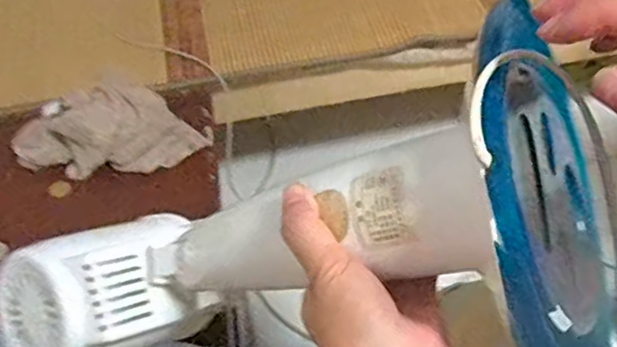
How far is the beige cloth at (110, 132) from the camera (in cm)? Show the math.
Edge pixels: (16, 161), (210, 140)
Real span ≈ 20.6 cm
Span in pixels = sqrt((210 - 16)^2 + (161 - 140)^2) = 195 px
Focal length ≈ 640 px
Distance = focal length * real span / span in pixels = 640 * 20.6 / 195 = 67.6 cm
